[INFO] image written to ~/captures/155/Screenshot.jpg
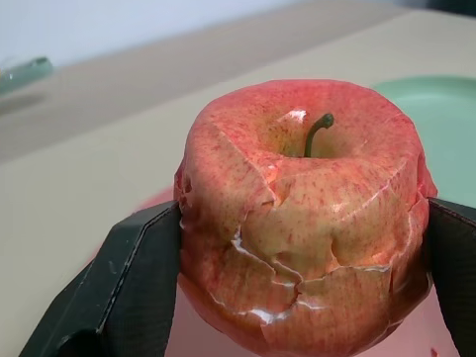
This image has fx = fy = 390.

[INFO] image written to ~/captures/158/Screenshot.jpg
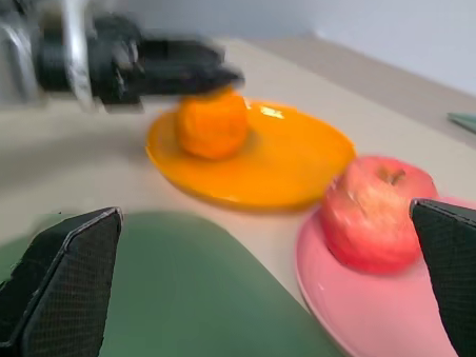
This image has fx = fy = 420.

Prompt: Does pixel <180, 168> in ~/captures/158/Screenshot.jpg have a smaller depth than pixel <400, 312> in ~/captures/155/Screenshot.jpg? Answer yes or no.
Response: No.

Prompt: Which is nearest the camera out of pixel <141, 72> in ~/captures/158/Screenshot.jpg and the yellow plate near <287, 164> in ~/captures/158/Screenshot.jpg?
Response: pixel <141, 72> in ~/captures/158/Screenshot.jpg

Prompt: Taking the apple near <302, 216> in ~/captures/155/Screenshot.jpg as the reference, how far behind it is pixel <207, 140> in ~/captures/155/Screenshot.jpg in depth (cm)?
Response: 2.0

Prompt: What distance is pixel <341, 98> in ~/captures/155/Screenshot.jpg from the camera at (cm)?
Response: 10.9

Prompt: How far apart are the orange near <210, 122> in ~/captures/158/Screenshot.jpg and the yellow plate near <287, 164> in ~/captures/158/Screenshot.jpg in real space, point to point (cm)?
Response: 8.6

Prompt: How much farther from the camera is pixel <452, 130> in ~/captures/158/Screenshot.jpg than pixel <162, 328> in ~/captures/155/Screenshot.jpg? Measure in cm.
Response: 45.7

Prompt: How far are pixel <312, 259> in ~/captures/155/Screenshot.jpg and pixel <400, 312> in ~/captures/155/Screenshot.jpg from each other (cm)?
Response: 2.7

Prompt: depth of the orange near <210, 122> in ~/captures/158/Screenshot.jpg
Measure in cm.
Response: 36.9

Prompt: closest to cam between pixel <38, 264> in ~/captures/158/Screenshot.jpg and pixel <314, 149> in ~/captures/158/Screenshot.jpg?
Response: pixel <38, 264> in ~/captures/158/Screenshot.jpg

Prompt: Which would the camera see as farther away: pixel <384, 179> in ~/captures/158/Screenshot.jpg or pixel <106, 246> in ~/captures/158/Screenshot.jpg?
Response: pixel <384, 179> in ~/captures/158/Screenshot.jpg

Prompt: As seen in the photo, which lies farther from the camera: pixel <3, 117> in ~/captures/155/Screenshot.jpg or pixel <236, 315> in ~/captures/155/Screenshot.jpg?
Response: pixel <3, 117> in ~/captures/155/Screenshot.jpg

